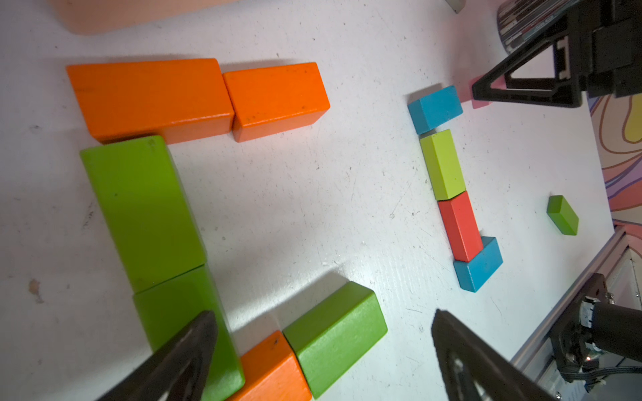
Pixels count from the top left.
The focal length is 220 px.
Q: Give me the depth of the green block near (335, 333).
A: 132 millimetres
Q: Compared to 50 millimetres, is the orange block near (168, 99) wider?
A: nope
Q: Give the 3D distance separating the orange block near (168, 99) and the blue block near (435, 109).
A: 210 millimetres
Q: What depth does the camera see the orange block near (168, 99) at?
A: 104 millimetres
